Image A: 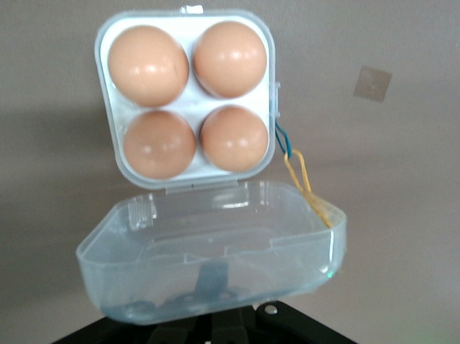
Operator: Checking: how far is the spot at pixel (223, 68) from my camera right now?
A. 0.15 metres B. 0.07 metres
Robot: A.
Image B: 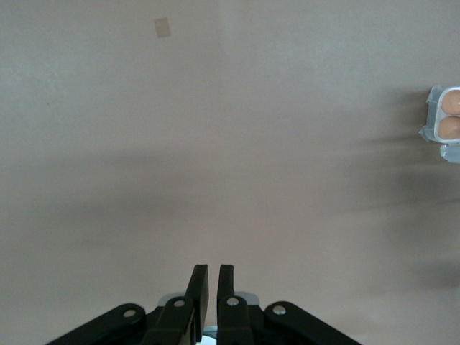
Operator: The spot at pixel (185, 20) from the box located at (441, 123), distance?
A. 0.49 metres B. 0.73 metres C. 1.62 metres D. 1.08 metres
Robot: A.
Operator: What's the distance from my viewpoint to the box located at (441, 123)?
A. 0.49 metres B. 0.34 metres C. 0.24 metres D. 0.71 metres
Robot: A.
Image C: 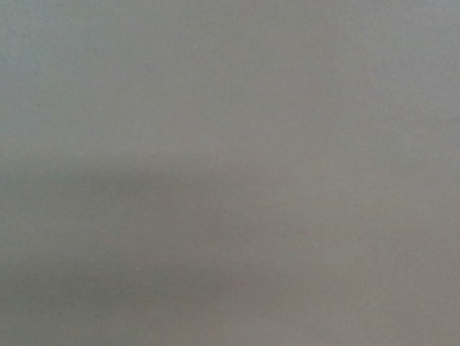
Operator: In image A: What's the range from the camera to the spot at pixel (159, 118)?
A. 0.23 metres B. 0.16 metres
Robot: B.
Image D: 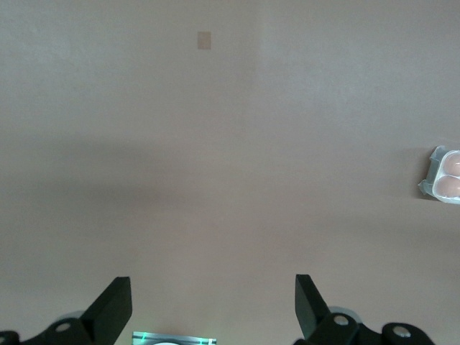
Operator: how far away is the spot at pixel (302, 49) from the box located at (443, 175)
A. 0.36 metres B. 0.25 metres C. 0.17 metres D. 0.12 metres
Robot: A.
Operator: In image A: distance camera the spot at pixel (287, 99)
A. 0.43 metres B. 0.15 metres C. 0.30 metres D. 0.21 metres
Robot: D.
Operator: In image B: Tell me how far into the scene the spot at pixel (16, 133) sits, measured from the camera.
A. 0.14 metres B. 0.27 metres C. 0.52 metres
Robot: C.
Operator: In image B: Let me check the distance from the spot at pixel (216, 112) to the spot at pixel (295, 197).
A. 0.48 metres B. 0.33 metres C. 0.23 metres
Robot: C.
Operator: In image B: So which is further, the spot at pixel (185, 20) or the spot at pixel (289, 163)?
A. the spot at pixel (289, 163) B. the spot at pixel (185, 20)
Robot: A.
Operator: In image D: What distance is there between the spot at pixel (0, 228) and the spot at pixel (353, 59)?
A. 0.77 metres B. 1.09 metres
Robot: A.
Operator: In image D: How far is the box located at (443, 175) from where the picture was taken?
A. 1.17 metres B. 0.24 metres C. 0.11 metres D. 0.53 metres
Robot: D.
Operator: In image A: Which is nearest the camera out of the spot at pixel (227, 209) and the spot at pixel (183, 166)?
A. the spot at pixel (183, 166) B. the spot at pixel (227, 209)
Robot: A.
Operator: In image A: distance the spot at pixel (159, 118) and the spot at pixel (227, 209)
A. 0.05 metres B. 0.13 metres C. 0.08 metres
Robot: C.
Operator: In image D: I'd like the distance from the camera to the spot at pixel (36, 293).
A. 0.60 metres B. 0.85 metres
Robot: A.
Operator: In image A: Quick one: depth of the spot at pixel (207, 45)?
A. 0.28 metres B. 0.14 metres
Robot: B.
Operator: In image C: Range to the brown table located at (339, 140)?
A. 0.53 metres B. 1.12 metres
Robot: A.
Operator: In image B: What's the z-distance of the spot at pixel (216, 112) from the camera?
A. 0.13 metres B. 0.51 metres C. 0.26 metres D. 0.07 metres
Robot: B.
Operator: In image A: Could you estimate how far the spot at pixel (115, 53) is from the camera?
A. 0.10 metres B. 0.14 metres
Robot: B.
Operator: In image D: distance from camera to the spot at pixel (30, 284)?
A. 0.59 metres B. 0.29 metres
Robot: A.
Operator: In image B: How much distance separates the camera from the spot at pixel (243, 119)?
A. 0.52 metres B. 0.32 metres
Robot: A.
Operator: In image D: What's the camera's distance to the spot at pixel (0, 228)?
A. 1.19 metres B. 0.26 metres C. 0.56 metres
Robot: C.
